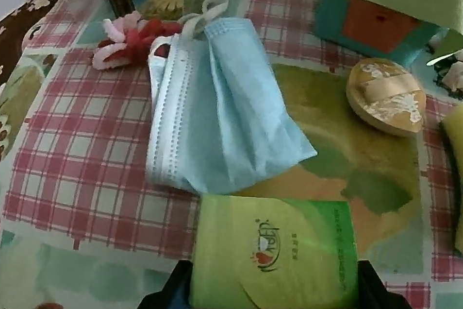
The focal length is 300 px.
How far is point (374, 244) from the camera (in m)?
0.142
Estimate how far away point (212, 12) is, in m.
0.163
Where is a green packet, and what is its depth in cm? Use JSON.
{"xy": [263, 253], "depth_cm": 10.6}
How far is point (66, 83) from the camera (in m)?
0.150
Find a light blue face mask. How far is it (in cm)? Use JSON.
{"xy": [223, 128], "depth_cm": 12.7}
